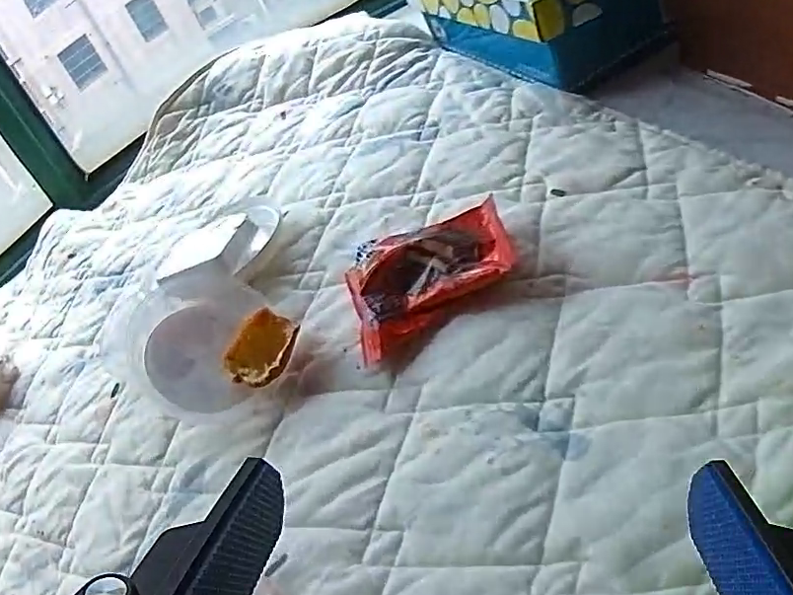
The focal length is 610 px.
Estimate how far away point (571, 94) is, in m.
0.417
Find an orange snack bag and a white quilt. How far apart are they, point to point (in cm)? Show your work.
Orange snack bag: pixel (432, 276), depth ~ 31.6 cm
White quilt: pixel (531, 458), depth ~ 25.2 cm
Difference in the image plane ~ 9.2 cm
Depth difference = 31.6 - 25.2 = 6.4 cm
Straight-line distance = sqrt(difference in the image plane**2 + depth difference**2) = sqrt(9.2**2 + 6.4**2) = 11.2 cm
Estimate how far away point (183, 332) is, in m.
0.330
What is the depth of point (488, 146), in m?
0.408
